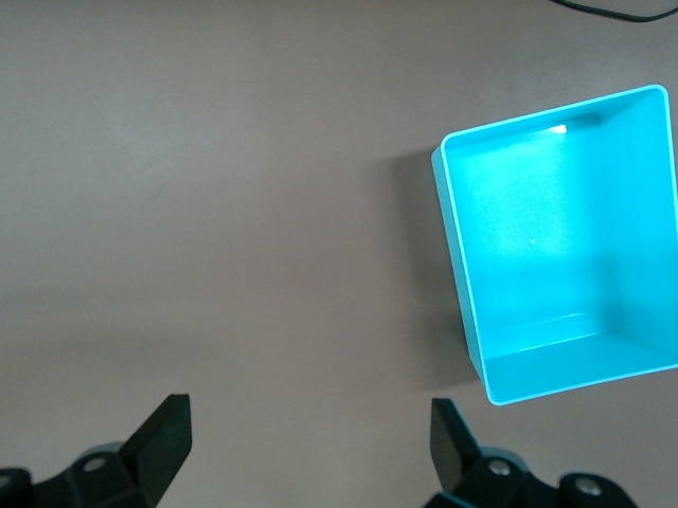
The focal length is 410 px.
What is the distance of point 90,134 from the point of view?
20.78 inches

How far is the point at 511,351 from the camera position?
571 millimetres

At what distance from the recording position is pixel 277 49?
20.09 inches

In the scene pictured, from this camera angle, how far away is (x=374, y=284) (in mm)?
559

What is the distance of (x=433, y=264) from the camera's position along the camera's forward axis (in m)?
0.55

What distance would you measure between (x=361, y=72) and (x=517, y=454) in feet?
1.90

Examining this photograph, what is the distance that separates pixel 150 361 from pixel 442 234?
0.44 meters

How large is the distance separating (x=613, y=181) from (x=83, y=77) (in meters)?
0.70

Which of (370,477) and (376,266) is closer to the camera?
(376,266)

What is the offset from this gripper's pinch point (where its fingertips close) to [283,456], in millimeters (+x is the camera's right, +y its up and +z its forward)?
(-75, -237, 437)

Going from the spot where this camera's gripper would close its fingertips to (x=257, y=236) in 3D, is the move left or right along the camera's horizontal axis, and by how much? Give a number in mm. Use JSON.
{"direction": "left", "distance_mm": 101}

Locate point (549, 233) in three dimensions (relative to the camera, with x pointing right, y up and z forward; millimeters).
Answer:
(277, 30, 545)

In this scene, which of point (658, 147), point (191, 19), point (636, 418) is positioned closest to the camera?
point (658, 147)

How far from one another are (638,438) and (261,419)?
1.807ft

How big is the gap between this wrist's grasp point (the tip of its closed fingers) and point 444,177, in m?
0.34

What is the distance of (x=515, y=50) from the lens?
1.672 ft

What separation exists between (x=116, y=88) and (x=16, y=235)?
24.3cm

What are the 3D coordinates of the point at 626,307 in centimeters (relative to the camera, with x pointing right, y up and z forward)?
(38.9, -7.1, 55.5)

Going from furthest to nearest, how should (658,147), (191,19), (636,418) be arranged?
(636,418), (191,19), (658,147)

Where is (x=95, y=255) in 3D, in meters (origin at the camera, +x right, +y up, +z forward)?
(-0.334, 0.000, 0.553)

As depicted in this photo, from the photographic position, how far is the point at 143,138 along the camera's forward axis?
528 millimetres

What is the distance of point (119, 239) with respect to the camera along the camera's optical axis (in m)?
0.55

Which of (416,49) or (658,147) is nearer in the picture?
(658,147)

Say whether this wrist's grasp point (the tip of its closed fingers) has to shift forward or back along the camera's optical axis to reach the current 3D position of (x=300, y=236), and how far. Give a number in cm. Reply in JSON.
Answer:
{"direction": "forward", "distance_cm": 38.5}

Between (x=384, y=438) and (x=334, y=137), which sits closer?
(x=334, y=137)

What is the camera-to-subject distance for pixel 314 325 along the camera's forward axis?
0.57 m

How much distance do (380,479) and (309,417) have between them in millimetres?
145
